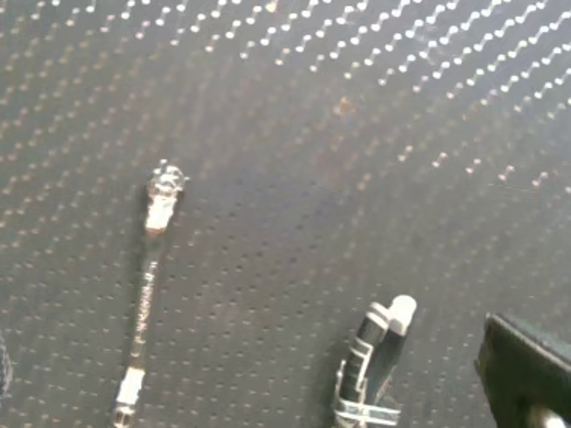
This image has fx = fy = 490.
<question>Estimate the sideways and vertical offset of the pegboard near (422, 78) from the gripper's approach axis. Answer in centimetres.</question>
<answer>11.8 right; 2.5 down</answer>
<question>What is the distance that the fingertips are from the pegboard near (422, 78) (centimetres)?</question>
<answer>30.6</answer>
